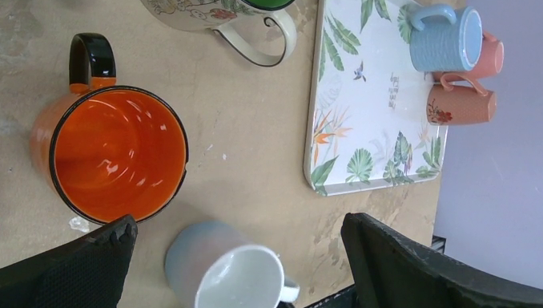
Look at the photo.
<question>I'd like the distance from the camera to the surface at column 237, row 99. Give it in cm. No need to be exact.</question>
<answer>It's about 37 centimetres away.</answer>
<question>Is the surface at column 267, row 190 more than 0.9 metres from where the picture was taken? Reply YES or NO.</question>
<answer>NO.</answer>
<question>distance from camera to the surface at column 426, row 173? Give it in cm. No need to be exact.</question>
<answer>Close to 73 centimetres.</answer>
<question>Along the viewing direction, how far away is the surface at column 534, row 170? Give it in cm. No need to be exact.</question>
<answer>It's about 72 centimetres away.</answer>
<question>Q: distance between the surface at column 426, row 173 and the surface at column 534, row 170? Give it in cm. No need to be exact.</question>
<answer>That's roughly 22 centimetres.</answer>
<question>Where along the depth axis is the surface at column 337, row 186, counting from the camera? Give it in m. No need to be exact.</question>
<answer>Around 0.51 metres.</answer>
